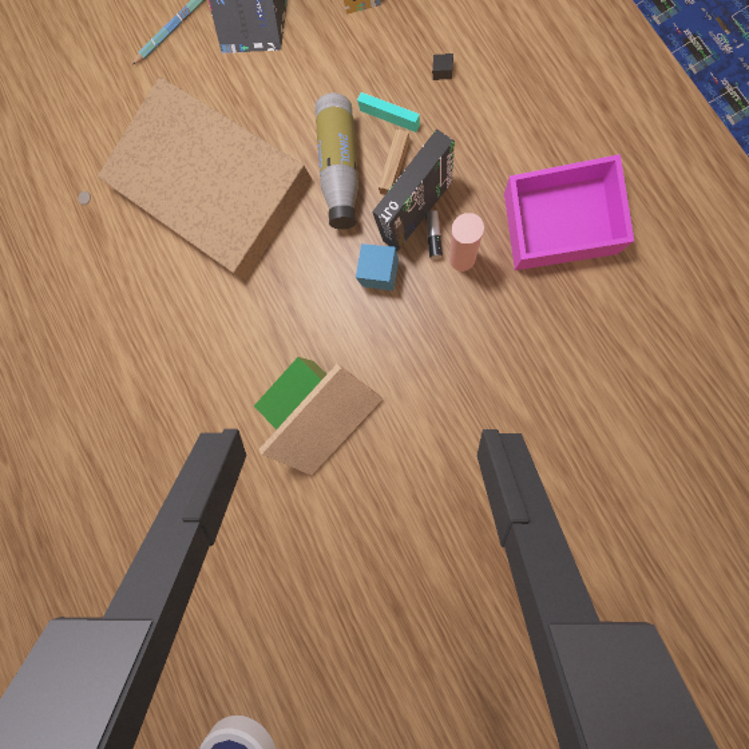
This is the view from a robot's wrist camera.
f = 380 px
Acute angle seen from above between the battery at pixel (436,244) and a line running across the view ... 85°
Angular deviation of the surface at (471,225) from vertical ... 90°
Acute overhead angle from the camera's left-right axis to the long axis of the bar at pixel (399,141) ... 72°
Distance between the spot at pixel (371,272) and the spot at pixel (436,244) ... 79 mm
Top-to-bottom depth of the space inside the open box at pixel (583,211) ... 29 mm
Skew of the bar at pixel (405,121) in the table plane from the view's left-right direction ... 27°
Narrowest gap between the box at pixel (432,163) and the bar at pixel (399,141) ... 25 mm
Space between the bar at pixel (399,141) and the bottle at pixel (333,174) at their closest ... 22 mm
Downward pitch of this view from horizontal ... 80°
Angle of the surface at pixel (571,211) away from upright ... 90°
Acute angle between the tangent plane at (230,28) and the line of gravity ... 43°
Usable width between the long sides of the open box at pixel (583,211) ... 76 mm
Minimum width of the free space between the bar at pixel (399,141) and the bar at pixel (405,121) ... 11 mm
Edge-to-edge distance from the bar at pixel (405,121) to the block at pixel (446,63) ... 51 mm
